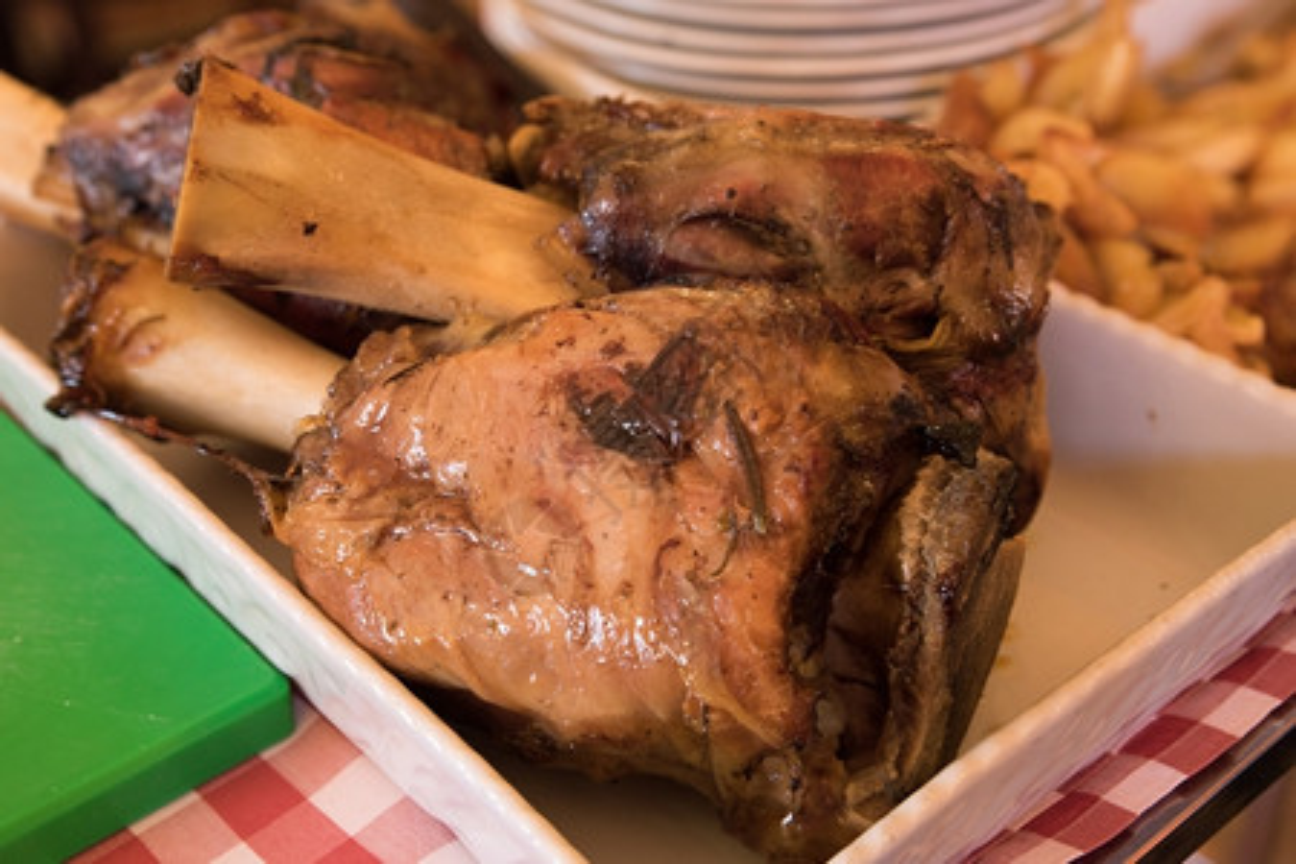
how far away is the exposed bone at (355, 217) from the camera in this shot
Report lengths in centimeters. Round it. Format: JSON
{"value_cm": 48}
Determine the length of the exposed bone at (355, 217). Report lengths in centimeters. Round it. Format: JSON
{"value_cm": 9}
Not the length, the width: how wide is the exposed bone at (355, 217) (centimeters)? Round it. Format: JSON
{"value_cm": 3}
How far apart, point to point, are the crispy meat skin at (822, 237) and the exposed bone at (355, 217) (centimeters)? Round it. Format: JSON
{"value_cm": 10}
